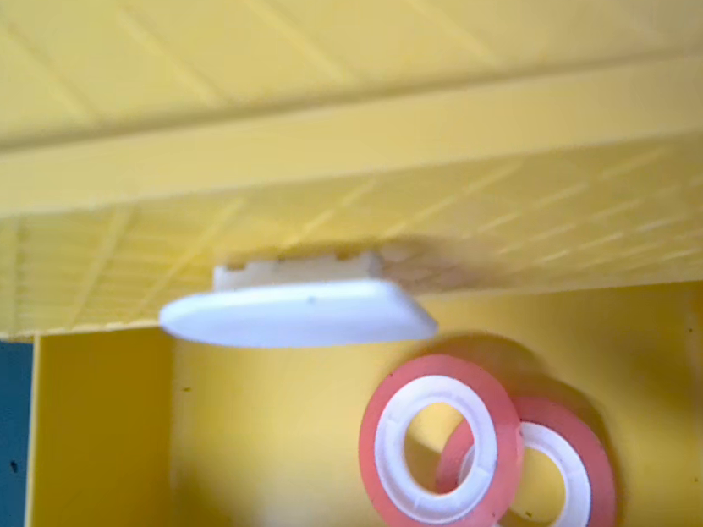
How far into the scene is the spot at pixel <621, 347>, counting from the camera (cm)? Leave out the unit.
17.4
depth of the spot at pixel <620, 456>
[cm] Leave out the unit.
16.9
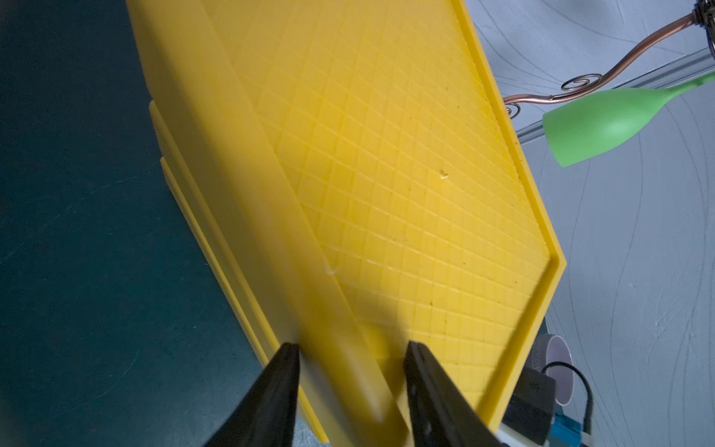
How far into the scene is the spot at pixel <113, 418>, counting from the camera (cm)? Leave out the unit.
19.6
depth of the spot at pixel <439, 232>
[cm] Leave out the unit.
11.7
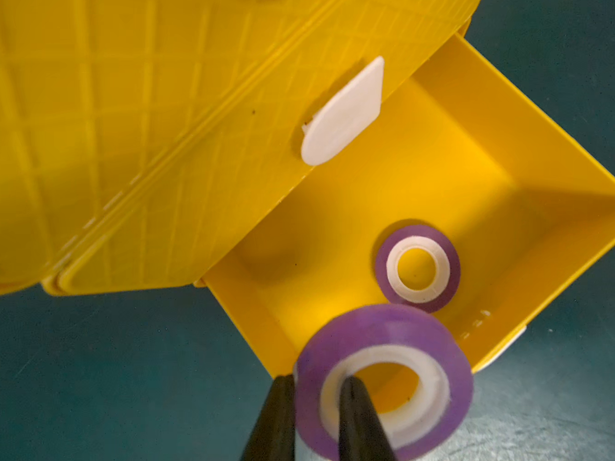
How far into the scene is the spot at pixel <451, 420>, counting from the camera (cm)? Leave out the unit.
9.4
depth of the spot at pixel <526, 155>
[cm] Leave out the unit.
16.7
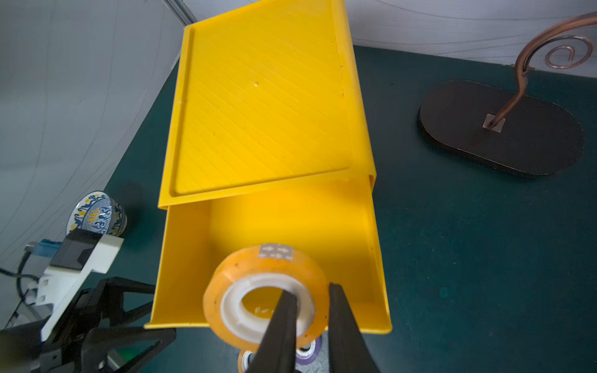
How far into the scene is the spot at pixel <193, 36>, counting from the camera (cm)? Leave out the unit.
24.8
depth of the spot at pixel <87, 164>
[cm] Leave out the unit.
50.9
